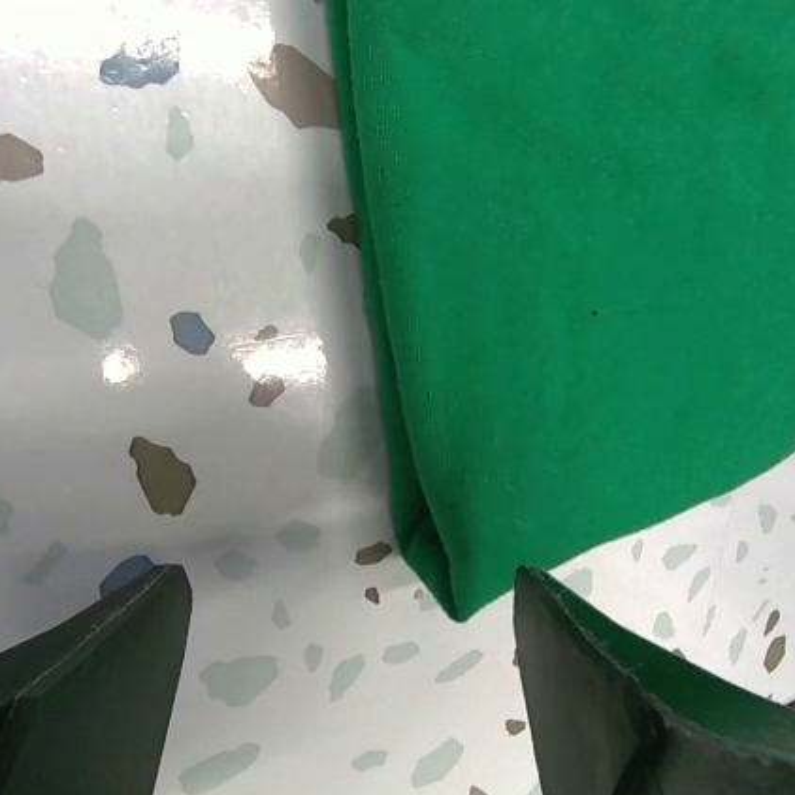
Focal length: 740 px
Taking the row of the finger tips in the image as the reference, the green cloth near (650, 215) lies above it.
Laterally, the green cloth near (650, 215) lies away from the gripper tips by 7.1cm right.
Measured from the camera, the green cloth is 17.3cm away.
